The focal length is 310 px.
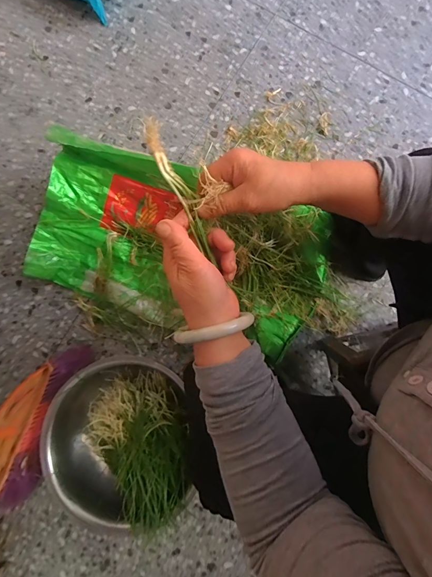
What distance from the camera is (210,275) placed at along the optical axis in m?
0.27

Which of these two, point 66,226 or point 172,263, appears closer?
point 172,263

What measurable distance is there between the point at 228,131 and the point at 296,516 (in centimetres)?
76.5

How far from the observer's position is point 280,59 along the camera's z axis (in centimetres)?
73.9

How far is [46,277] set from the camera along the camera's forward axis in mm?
780

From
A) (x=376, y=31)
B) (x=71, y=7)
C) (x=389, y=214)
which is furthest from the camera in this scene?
(x=71, y=7)

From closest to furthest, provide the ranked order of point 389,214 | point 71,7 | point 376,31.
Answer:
point 389,214 → point 376,31 → point 71,7

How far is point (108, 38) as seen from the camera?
0.80 m

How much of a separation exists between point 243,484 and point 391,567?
4.40 inches

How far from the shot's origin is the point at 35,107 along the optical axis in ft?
2.70

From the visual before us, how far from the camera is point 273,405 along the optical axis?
0.29 metres

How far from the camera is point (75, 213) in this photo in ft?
2.44

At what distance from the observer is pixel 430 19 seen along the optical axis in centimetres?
69.9

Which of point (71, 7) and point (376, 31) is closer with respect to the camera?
point (376, 31)

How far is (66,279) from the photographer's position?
0.79m

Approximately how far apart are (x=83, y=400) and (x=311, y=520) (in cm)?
72.3

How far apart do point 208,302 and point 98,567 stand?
2.751 feet

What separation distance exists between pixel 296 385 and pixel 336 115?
682mm

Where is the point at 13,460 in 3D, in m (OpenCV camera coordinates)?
(-0.410, 0.341, 0.725)

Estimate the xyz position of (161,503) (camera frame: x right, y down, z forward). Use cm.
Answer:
(-10.0, 41.2, 67.9)

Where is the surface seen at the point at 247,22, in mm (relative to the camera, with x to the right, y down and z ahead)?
(87, -732, 750)

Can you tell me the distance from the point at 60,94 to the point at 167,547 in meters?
1.15

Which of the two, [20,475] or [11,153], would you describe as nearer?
[20,475]
